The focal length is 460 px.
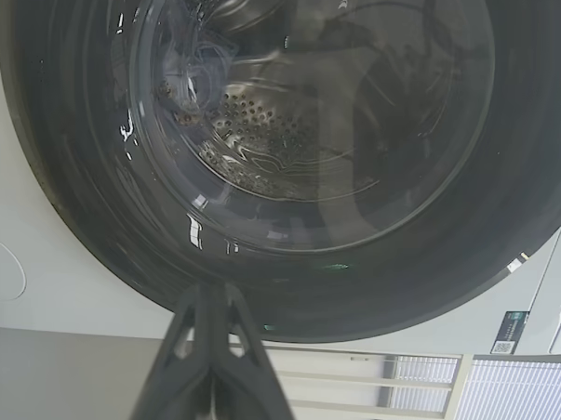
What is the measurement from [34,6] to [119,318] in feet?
1.16

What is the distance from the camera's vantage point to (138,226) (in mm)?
411

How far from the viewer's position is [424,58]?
37.9 cm

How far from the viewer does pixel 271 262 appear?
43.8 centimetres

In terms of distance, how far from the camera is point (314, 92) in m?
0.41

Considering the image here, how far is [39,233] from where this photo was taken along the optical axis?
0.48 metres

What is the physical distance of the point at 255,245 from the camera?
1.441 feet

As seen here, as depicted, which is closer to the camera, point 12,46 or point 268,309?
point 12,46

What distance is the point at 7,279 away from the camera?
51.5 centimetres

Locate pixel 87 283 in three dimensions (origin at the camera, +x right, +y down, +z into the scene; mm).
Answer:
(-221, 86, 509)

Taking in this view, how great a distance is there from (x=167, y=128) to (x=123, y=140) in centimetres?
4.6

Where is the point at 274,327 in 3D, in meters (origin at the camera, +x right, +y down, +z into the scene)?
(-0.005, 0.113, 0.439)

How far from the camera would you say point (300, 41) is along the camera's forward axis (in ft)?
1.27

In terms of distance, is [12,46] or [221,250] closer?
[12,46]

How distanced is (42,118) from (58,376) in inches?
24.56

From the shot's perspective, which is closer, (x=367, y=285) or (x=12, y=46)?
(x=12, y=46)

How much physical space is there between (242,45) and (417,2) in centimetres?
13.9

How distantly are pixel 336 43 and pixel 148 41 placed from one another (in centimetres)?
15.4

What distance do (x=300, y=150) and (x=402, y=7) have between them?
0.461ft

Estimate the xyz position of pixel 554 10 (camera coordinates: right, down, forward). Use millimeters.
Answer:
(177, -130, 316)

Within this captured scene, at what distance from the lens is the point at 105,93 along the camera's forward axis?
0.36 meters
